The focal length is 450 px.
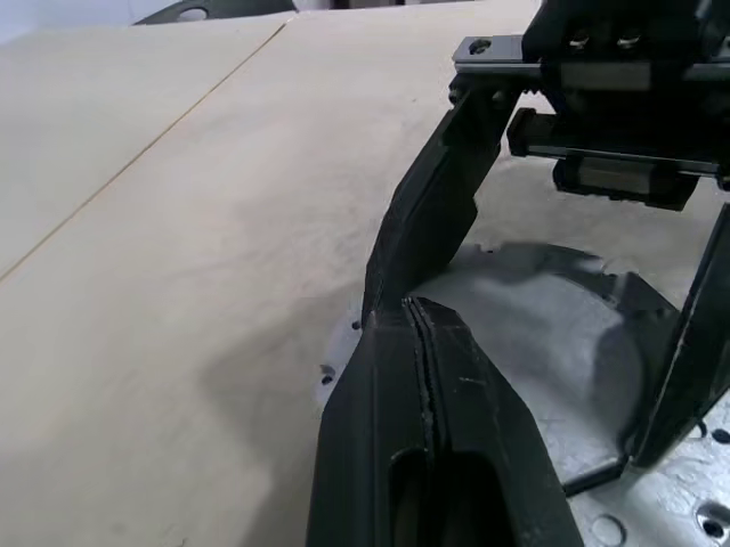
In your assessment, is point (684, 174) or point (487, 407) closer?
point (487, 407)

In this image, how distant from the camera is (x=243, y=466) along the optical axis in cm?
13.2

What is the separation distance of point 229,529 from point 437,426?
89 millimetres

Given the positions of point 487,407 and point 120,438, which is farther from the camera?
point 120,438

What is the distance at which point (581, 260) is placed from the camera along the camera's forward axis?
5.19 inches

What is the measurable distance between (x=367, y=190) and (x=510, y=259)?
11.6 centimetres

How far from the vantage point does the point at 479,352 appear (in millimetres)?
72

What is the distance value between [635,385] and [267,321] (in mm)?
123

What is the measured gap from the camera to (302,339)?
164 mm

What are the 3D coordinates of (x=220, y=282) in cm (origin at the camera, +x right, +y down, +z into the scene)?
(-6.2, 0.3, 19.5)

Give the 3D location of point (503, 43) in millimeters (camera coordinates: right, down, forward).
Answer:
(38, -63, 121)

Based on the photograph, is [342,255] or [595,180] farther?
[342,255]

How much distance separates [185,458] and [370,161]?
0.579 feet

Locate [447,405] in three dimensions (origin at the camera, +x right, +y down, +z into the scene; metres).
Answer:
(0.011, 0.018, 0.062)

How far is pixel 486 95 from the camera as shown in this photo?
0.418ft

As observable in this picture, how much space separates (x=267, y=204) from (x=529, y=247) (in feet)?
0.47

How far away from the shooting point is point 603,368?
4.09 inches

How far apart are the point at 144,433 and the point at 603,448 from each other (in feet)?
0.43

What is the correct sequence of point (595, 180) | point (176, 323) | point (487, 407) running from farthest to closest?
1. point (176, 323)
2. point (595, 180)
3. point (487, 407)

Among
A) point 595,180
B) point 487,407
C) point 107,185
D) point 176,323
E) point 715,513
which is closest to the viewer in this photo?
point 487,407

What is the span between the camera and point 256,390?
0.15m

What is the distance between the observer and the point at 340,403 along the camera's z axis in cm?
6.5

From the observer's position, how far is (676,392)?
8.3 cm
